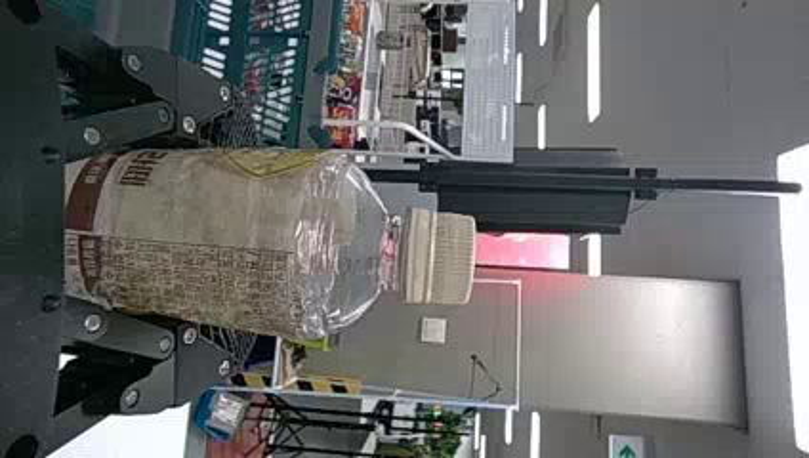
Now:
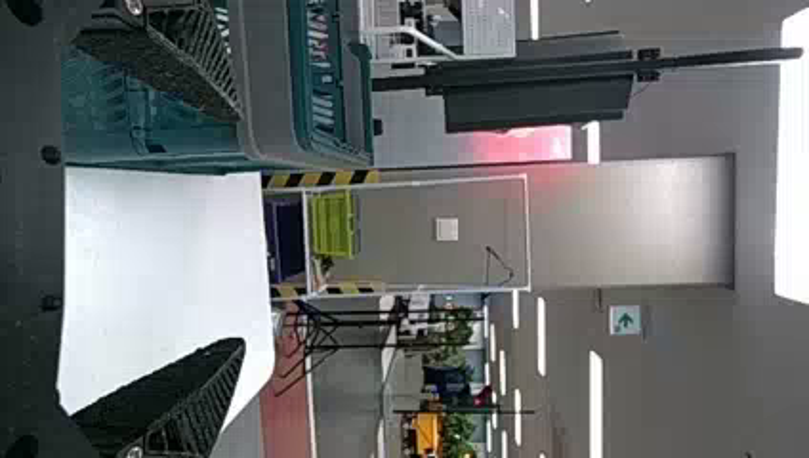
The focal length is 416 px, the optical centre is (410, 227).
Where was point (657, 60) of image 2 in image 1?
[654, 180]
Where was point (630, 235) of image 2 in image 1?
[630, 358]
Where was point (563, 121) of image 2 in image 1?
[561, 230]
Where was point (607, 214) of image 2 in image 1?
[606, 332]
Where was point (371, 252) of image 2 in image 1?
[350, 347]
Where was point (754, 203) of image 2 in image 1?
[765, 337]
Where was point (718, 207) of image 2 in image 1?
[725, 336]
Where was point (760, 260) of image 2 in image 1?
[777, 404]
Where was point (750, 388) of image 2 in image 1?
out of view
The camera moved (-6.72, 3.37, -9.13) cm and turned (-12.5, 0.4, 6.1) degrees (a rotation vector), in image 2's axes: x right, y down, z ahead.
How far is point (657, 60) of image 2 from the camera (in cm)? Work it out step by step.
In image 1: (654, 180)
Lens distortion: small
Without the rotation = (654, 180) rotated by (12.5, -0.4, -6.1) degrees = (652, 57)
Shift in x = 652 - 657 = -5 px, too small to triangulate
Estimated depth ≈ 146.7 cm
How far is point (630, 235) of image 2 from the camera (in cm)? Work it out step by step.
In image 1: (630, 358)
Lens distortion: small
Without the rotation = (630, 358) rotated by (12.5, -0.4, -6.1) degrees = (626, 241)
Shift in y = 241 - 235 = 6 px, too small to triangulate
Estimated depth ≈ 226.1 cm
